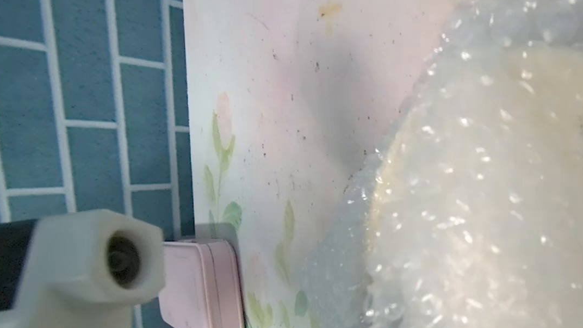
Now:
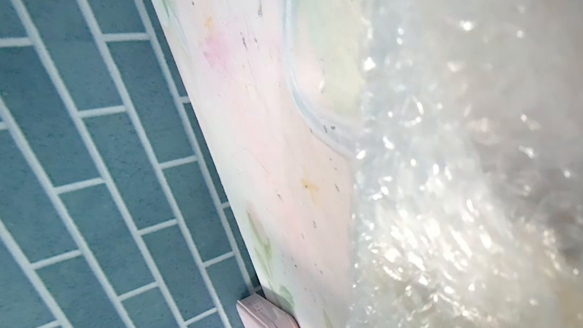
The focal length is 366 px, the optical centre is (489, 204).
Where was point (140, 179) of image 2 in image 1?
[90, 64]
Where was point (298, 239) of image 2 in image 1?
[284, 105]
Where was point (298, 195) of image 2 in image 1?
[305, 36]
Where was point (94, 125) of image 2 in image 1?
out of view
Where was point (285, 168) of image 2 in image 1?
[299, 7]
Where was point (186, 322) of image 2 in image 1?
hidden
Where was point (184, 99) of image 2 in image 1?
[173, 0]
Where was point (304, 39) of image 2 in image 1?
out of view
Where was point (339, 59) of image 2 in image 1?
out of view
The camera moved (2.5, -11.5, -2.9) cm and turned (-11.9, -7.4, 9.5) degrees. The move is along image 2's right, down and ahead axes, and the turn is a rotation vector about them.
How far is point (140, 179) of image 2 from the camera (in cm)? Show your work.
In image 1: (90, 64)
Lens distortion: small, but non-square pixels can throw off triangulation
Depth by eye ≈ 40.4 cm
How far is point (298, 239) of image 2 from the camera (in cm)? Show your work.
In image 1: (284, 105)
Lens distortion: small, but non-square pixels can throw off triangulation
Depth by eye ≈ 27.1 cm
